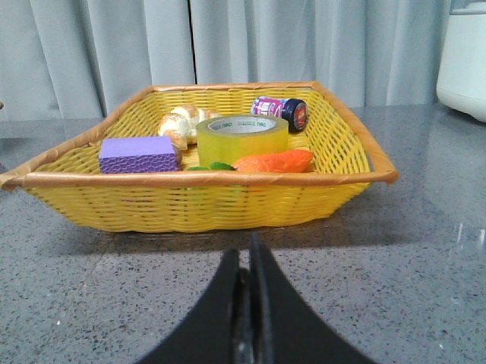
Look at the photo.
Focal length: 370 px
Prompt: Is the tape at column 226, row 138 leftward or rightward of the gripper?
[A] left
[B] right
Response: [A] left

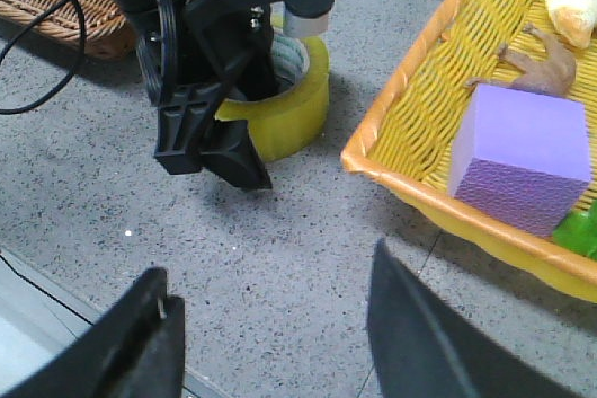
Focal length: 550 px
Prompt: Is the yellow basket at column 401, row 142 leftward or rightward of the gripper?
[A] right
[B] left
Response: [A] right

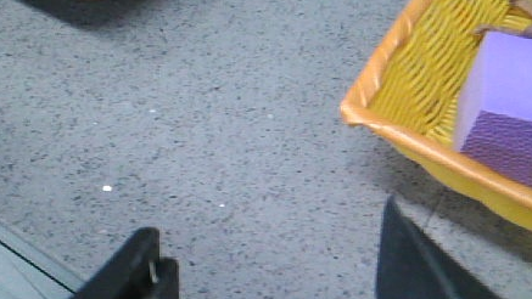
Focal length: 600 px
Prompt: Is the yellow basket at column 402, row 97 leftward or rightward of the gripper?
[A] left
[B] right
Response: [B] right

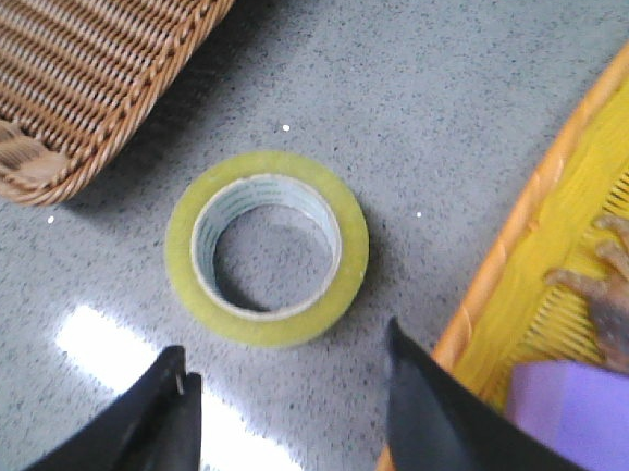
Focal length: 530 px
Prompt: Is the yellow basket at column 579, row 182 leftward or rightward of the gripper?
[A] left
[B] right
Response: [B] right

